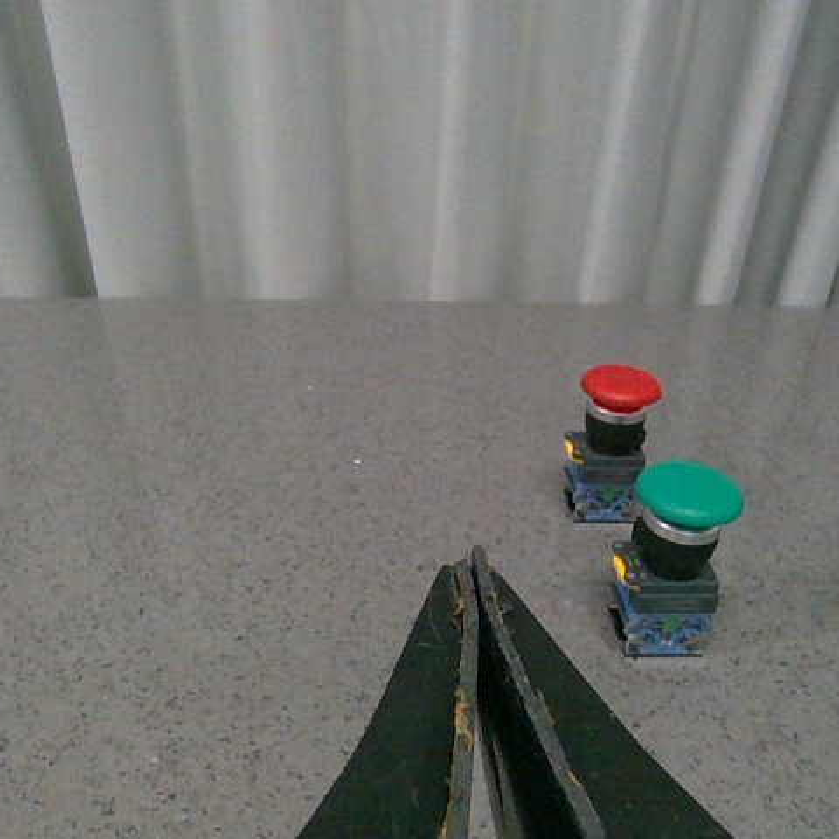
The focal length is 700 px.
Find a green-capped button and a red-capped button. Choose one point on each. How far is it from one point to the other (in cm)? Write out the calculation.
Green-capped button: at (689, 493), depth ~ 26.0 cm
Red-capped button: at (623, 388), depth ~ 33.6 cm
Offset across the image ~ 4.4 cm
Depth offset = 33.6 - 26.0 = 7.6 cm
Total distance = sqrt(offset across the image**2 + depth offset**2) = sqrt(4.4**2 + 7.6**2) = 8.8 cm
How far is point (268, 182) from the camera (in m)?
0.625
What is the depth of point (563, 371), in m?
0.538
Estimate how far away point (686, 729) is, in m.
0.258
